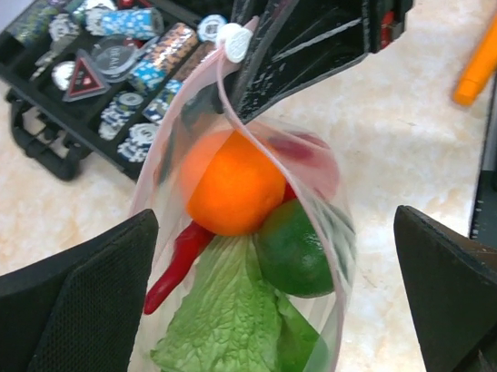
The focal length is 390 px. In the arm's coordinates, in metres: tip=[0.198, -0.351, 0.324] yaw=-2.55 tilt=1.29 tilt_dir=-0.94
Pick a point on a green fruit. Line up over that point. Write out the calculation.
Green fruit: at (289, 249)
Going straight down, the gripper lands at: (297, 257)
Gap right in the picture ≈ -0.005 m
Gap up in the picture ≈ 0.006 m
Picture right, in the arm's axes = (cos(yaw), sin(yaw)) = (cos(-2.55), sin(-2.55)) = (-0.830, -0.558)
Picture up, in the arm's axes = (-sin(yaw), cos(yaw)) = (0.558, -0.830)
Move = gap right × picture right + gap up × picture up = -0.005 × (-0.830, -0.558) + 0.006 × (0.558, -0.830) = (0.007, -0.002) m
Goal = tip + move = (0.198, -0.351) + (0.007, -0.002) = (0.205, -0.353) m
Length of the move = √(0.007² + (-0.002)²) = 0.007 m
Lined up before moving (within 0.02 m)? 0.007 < 0.02, so yes
